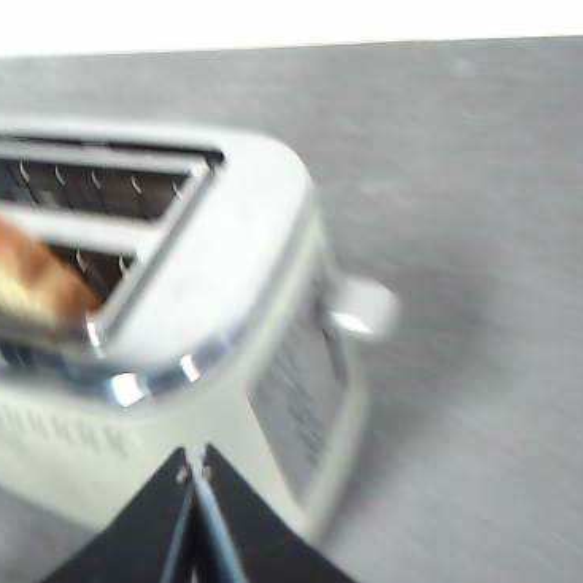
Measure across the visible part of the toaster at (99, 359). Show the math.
Actual span ≈ 23.1 cm
Opposite edges: (90, 526), (112, 122)
Span in pixels = √((112 - 90)² + (526 - 122)²) = 405 px
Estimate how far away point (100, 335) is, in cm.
27.8
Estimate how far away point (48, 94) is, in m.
0.82
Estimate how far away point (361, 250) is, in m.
0.52
